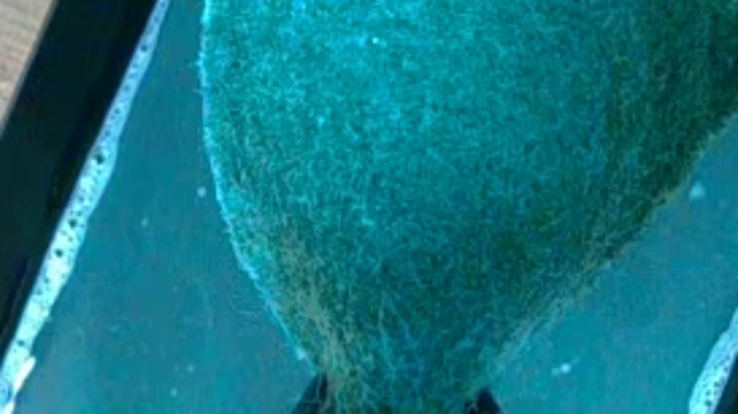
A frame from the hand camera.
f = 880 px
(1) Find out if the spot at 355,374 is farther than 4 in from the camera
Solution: nope
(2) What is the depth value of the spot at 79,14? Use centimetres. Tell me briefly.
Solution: The spot at 79,14 has a depth from the camera of 20.8 cm.
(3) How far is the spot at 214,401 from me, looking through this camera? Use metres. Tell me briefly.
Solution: The z-distance from the camera to the spot at 214,401 is 0.238 m.
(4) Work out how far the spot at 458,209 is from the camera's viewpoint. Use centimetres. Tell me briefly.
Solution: The spot at 458,209 appears at a camera distance of 8.5 cm.
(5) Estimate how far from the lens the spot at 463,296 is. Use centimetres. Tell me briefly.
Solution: From where the picture was taken, the spot at 463,296 is about 8.1 cm away.
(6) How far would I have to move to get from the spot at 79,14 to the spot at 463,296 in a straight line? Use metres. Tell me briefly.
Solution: From the spot at 79,14 to the spot at 463,296 it is 0.158 m.
